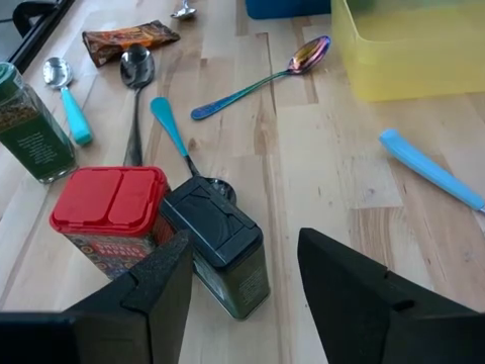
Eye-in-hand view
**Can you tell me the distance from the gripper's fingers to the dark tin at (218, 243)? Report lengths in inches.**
about 2.0 in

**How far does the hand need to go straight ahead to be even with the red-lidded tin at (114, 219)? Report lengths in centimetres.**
about 6.7 cm

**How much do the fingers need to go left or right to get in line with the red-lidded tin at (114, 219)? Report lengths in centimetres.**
left by 6.6 cm

